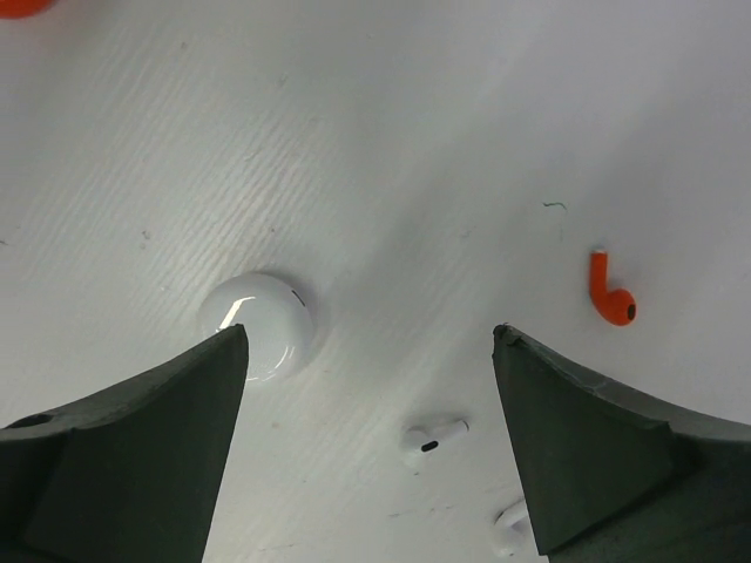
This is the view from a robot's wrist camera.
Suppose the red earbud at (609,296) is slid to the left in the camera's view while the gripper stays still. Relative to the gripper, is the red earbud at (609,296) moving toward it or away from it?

Toward it

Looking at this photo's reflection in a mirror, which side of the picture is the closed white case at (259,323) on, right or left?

Right

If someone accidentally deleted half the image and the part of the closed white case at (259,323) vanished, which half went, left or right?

Left

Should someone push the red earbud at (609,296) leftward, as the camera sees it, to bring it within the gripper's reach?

Yes

